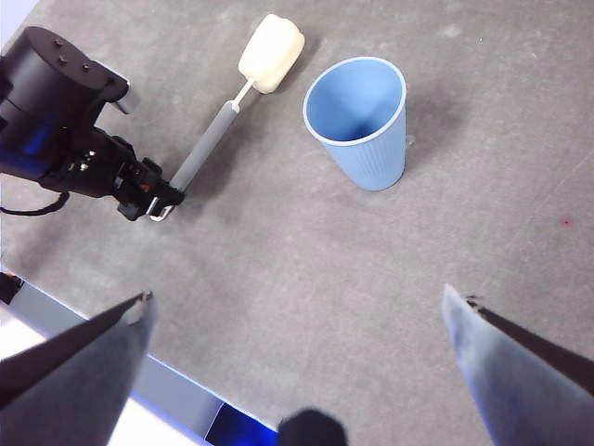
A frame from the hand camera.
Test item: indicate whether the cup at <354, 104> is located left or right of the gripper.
Right.
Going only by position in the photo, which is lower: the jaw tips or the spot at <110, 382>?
The spot at <110, 382>.
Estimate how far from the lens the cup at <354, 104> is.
0.38 metres.
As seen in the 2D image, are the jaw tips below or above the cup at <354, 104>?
Below.
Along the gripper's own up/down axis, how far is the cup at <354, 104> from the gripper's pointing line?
Up by 0.03 metres.
